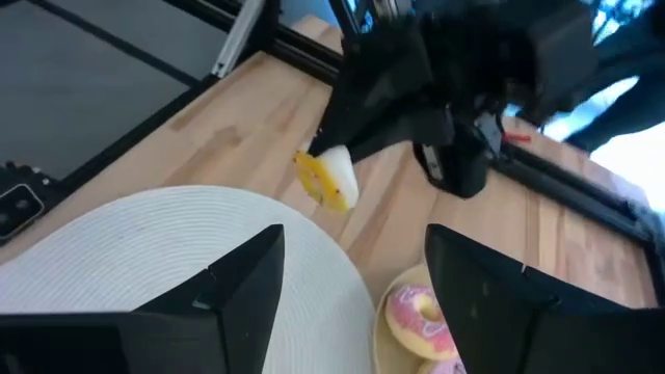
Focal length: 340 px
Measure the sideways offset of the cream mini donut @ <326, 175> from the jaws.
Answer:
Left by 1.3 cm
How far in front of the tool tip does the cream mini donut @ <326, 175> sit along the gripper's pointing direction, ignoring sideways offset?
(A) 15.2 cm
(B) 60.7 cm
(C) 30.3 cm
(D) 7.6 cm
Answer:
D
